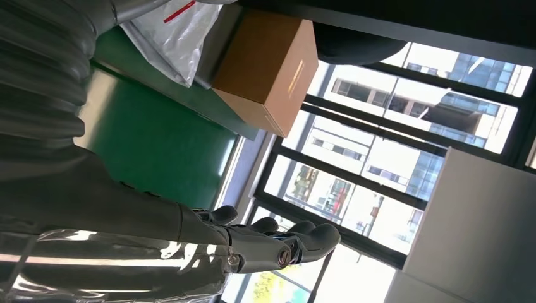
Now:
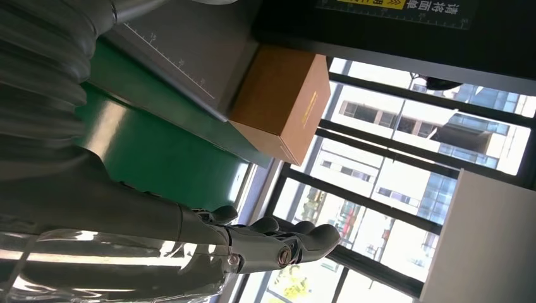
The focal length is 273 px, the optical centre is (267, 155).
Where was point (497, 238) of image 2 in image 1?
[479, 215]
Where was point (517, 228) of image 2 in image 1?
[498, 205]
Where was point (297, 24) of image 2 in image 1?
out of view
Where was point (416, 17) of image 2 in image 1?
out of view
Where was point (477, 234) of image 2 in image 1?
[461, 211]
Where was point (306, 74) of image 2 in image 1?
[291, 40]
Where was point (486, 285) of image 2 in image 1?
[465, 257]
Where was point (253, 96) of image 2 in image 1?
[238, 63]
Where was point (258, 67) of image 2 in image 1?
[242, 32]
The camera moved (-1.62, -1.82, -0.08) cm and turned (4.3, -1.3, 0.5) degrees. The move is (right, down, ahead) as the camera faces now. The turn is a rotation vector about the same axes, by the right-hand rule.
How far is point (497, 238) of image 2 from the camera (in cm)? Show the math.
Match in image 1: (479, 215)
Lens distortion: small
Corrected for the turn = (479, 215) rotated by (-4.3, 1.3, -0.5) degrees = (494, 236)
Parallax in x = 494 - 497 = -3 px, too small to triangulate
Estimated depth ≈ 176.5 cm
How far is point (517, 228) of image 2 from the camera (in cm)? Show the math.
Match in image 1: (498, 205)
Lens distortion: small
Corrected for the turn = (498, 205) rotated by (-4.3, 1.3, -0.5) degrees = (513, 226)
Parallax in x = 513 - 517 = -4 px, too small to triangulate
Estimated depth ≈ 175.6 cm
